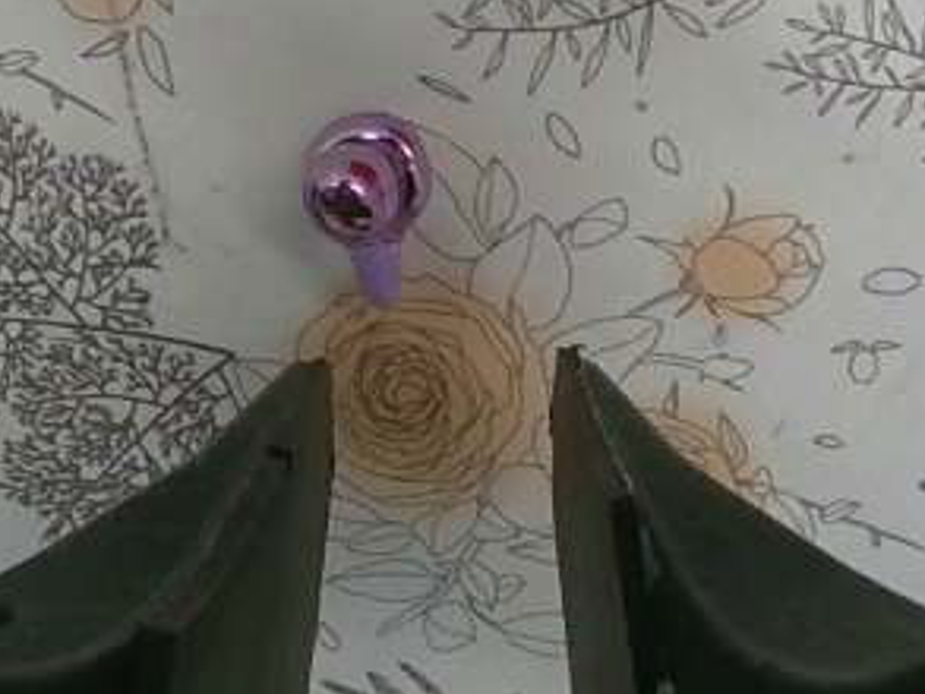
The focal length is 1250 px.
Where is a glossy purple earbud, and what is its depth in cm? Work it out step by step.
Pixel: (364, 168)
Edges: (305, 185), (413, 219)
Size in the image = √((413 − 305)² + (219 − 185)²) = 113 px
Actual size ≈ 1.6 cm
Distance from the camera = focal length × actual size ÷ size in the image = 1250 × 1.6 ÷ 113 = 17.7 cm
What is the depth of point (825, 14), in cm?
17.7
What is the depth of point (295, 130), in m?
0.19
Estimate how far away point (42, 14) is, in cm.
18.3
